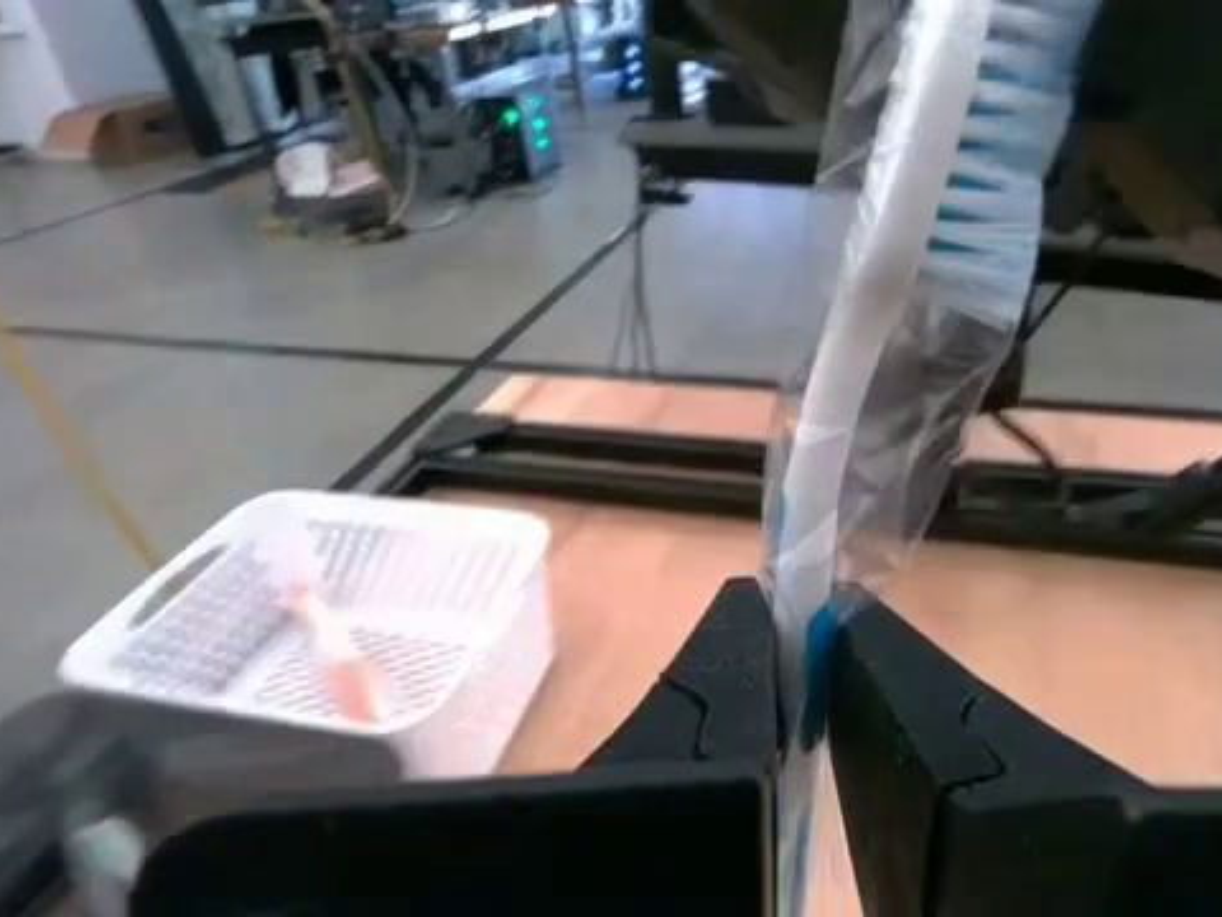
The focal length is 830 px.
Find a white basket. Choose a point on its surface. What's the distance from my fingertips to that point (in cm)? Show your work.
Where the fingertips would meet: pixel (798, 610), depth: about 11.0 cm
White basket: pixel (428, 564), depth: about 47.7 cm
Forward = object depth - fingertip depth = 47.7 - 11.0 = 36.7 cm
Right of the fingertips: about -18.0 cm
Down from the fingertips: about 3.8 cm
Distance = sqrt(forward^2 + right^2 + down^2) = sqrt(36.7^2 + (-18.0)^2 + 3.8^2) = 41.1 cm
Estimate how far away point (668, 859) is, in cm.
3.6
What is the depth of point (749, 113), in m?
0.95
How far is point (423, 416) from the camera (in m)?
2.50
